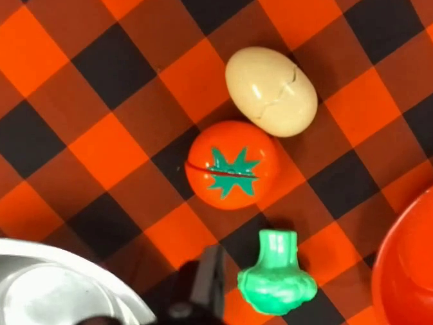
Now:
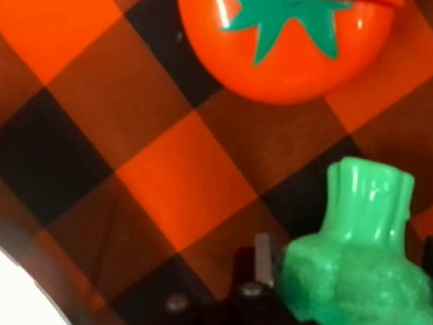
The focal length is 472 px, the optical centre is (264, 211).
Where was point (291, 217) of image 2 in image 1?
[234, 250]
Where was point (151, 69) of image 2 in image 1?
[163, 182]
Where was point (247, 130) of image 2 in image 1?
[212, 210]
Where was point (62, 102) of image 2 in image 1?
[115, 198]
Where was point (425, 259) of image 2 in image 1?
[299, 267]
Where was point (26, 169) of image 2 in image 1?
[94, 231]
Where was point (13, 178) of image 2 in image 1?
[86, 236]
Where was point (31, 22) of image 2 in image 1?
[101, 161]
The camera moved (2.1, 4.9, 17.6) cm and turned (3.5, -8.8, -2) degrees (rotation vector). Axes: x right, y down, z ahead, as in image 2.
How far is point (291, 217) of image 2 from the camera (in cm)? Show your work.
In image 1: (234, 250)
Lens distortion: small
Without the rotation = (234, 250) rotated by (-3.5, 8.8, 2) degrees = (305, 280)
Disparity in y = 280 - 217 = 63 px
Pixels from centre = 280 - 211 = 69 px
Depth = (focal length * move down - pixels from centre * move ahead) / disparity = (472 * 4.9 - 69 * 17.6) / 63 = (2312.8 - 1214.4) / 63 = 1098.4 / 63 = 17.4 cm
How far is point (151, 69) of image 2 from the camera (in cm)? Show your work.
In image 1: (163, 182)
Lens distortion: small
Without the rotation = (163, 182) rotated by (-3.5, 8.8, 2) degrees = (238, 209)
Disparity in y = 209 - 69 = 140 px
Pixels from centre = 209 - 211 = -2 px
Depth = (focal length * move down - pixels from centre * move ahead) / disparity = (472 * 4.9 - (-2) * 17.6) / 140 = (2312.8 - (-35.2)) / 140 = 2348 / 140 = 16.8 cm
